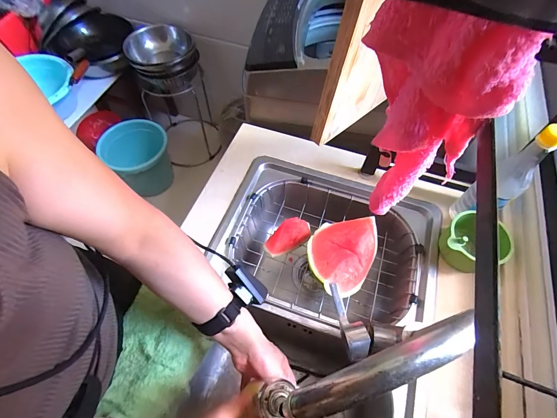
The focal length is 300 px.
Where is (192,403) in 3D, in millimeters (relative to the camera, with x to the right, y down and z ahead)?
(-174, 392, 603)

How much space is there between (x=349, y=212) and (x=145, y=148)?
1.402 metres

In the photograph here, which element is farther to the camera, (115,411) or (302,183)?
(302,183)

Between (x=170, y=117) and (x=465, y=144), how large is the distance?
6.948ft

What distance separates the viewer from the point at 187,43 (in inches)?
57.08

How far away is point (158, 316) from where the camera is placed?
50.7 centimetres

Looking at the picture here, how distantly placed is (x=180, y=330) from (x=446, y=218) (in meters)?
0.566

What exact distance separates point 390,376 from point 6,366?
0.895ft

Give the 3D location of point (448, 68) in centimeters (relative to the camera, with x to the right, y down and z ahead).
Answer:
(7.4, -6.1, 12.9)

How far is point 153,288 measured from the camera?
0.389 metres

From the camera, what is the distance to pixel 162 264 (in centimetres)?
36.6

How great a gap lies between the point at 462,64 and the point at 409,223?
548 millimetres

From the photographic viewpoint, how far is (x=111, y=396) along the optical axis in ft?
1.463

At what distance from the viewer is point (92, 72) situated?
1.413 m

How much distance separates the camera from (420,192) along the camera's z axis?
0.665 m

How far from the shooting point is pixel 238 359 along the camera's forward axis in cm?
44.5

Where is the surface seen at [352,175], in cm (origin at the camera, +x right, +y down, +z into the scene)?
(17.1, -7.7, 68.9)

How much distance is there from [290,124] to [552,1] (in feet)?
2.272

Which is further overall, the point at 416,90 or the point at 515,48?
the point at 416,90

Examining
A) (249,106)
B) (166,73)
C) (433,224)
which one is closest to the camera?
(433,224)

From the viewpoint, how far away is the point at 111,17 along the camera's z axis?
1.398 m

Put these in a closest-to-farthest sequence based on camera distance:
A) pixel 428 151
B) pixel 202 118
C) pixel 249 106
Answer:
pixel 428 151 < pixel 249 106 < pixel 202 118

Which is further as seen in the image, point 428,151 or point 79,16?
point 79,16
